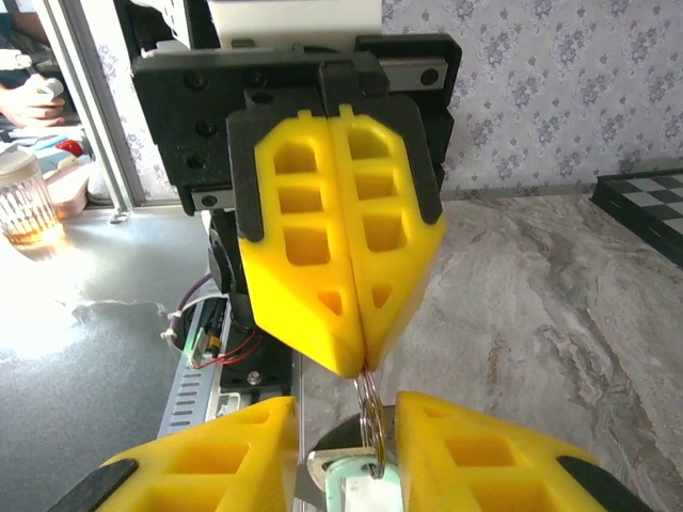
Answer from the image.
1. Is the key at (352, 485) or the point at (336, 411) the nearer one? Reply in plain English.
It's the key at (352, 485).
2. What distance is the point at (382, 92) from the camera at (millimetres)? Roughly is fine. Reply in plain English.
Maybe 116 mm.
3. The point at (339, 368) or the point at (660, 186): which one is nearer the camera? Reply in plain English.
The point at (339, 368), it seems.
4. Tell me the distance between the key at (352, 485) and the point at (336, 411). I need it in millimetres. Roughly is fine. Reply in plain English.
Best guess: 294 mm.
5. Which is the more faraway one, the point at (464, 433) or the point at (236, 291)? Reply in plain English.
The point at (236, 291).
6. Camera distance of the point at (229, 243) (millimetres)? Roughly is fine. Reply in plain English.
373 mm or so.
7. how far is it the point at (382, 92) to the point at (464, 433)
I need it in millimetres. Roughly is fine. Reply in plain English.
Looks like 89 mm.
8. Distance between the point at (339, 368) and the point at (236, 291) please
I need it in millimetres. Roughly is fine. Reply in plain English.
My estimate is 303 mm.
